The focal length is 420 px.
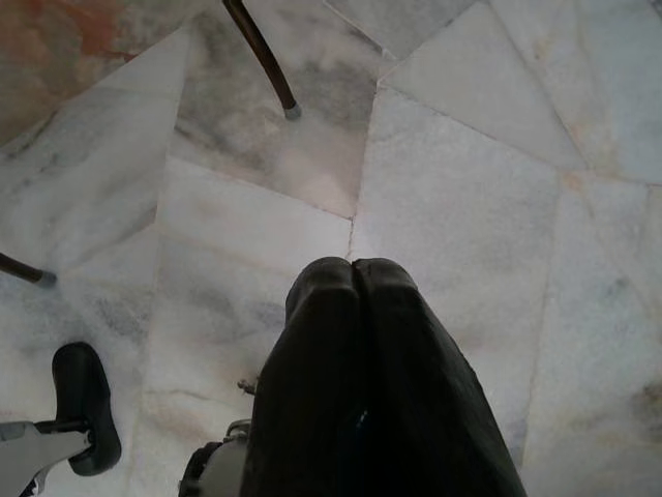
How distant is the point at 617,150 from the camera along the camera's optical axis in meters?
0.689

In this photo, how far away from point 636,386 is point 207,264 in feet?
2.300

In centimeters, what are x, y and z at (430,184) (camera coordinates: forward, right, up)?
(67.0, 16.3, 9.4)

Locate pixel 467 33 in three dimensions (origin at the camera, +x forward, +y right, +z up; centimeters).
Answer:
(69.4, 23.1, 35.0)

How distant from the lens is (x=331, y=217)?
65.9 centimetres

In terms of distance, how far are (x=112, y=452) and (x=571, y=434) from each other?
2.287 ft

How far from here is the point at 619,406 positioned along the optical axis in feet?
2.146

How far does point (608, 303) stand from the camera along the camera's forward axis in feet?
2.189

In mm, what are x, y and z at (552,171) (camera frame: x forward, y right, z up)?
(682, 367, 118)

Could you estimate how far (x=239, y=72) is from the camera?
2.206 ft

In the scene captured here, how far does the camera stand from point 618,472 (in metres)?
0.647

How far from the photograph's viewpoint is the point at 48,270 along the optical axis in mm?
644

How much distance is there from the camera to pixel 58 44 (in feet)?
1.194

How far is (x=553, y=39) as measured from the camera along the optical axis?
2.300 ft

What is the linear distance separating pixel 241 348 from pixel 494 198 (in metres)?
0.465

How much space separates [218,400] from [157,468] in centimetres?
13.3

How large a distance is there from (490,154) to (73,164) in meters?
0.664

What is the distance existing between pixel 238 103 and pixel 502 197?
450 millimetres
